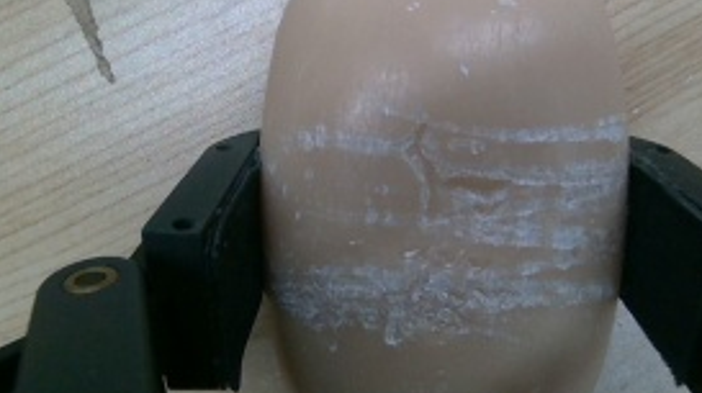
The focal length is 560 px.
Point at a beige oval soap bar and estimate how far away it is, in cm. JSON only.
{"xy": [443, 139], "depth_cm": 7.2}
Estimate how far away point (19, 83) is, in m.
0.105
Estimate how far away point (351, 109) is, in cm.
7.3
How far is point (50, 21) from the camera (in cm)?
10.3
